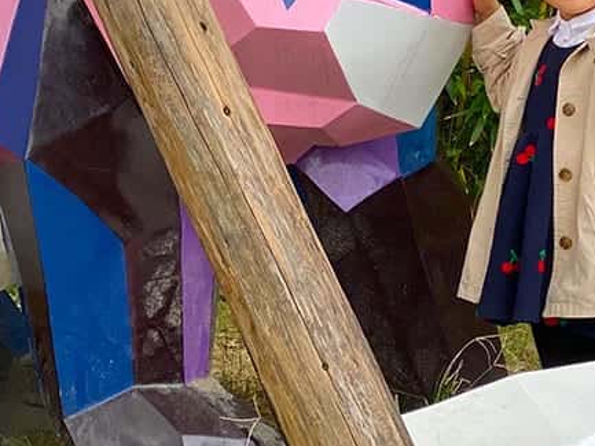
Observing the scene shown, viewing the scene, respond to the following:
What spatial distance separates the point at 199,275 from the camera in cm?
305

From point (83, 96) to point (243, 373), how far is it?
1104 mm

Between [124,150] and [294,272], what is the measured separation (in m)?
1.03

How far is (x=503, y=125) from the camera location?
316cm

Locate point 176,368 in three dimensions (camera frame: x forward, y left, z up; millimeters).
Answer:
(3060, 213, -257)

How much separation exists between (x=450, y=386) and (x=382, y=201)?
1.32ft

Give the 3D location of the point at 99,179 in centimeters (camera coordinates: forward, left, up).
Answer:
(295, 33, 7)

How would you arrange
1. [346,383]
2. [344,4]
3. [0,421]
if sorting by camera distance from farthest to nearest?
[0,421] > [344,4] > [346,383]

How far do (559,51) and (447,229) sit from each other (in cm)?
44

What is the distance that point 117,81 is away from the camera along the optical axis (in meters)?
2.97

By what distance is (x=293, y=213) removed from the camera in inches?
80.3

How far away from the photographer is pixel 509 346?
422 centimetres

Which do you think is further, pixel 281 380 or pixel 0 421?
pixel 0 421

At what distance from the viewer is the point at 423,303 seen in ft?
11.0

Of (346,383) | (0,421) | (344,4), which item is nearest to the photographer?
(346,383)

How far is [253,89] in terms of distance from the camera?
2.88m

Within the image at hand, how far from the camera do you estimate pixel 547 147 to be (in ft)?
10.1

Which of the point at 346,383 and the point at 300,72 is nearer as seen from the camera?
the point at 346,383

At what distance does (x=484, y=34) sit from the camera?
313 cm

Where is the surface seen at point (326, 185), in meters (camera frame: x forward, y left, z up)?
(3.20, -0.05, 0.07)

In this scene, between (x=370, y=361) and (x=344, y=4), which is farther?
(x=344, y=4)

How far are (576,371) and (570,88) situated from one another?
668 mm

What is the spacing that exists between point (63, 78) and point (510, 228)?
84 cm
